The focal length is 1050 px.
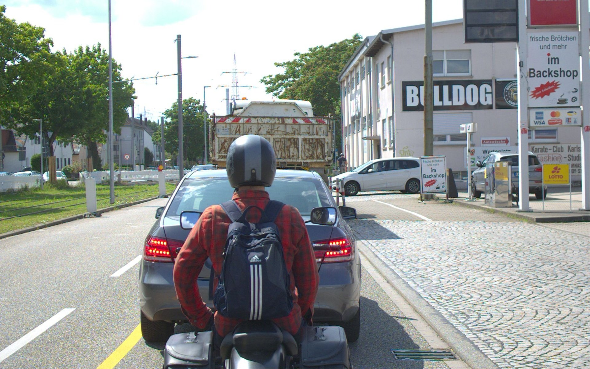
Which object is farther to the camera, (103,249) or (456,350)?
(103,249)

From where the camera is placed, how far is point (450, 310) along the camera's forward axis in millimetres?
10765

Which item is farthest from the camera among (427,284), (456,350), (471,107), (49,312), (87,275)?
(471,107)

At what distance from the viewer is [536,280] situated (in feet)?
42.0

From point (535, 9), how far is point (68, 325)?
18165 mm

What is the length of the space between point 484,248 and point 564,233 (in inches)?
135

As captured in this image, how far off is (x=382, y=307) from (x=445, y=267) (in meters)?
3.58

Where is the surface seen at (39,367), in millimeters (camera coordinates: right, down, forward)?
(-1932, 1412, 8028)

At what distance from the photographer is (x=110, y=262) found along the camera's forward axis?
1608cm

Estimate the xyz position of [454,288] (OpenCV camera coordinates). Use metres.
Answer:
(1.91, 1.27, 12.49)

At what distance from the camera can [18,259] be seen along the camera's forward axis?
17332mm

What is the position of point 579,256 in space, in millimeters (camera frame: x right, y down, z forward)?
(4230, 1110, 15564)

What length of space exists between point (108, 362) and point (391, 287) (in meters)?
5.47

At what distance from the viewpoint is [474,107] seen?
49.6 m

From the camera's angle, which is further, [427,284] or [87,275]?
[87,275]

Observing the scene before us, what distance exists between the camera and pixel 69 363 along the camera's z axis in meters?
8.16

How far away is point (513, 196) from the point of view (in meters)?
28.2

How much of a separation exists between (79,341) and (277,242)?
500cm

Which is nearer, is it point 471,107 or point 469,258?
point 469,258

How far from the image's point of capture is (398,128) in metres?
52.7

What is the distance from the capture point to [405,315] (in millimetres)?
10697

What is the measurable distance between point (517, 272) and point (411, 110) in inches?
1424

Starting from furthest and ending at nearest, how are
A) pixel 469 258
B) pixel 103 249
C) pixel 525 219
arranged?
pixel 525 219, pixel 103 249, pixel 469 258
